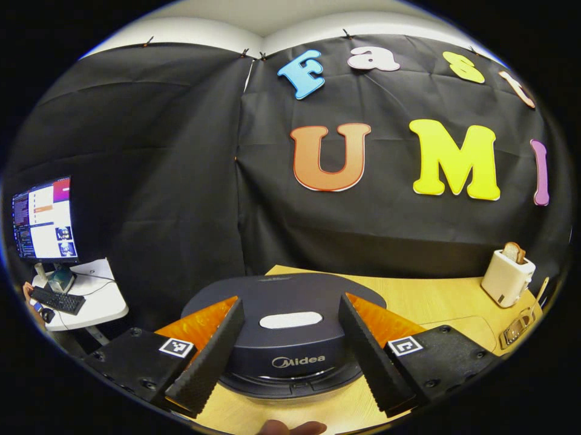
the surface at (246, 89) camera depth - 80 cm
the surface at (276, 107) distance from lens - 76 cm
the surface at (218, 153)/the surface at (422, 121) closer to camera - The surface at (422, 121)
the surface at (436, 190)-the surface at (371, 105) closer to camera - The surface at (436, 190)
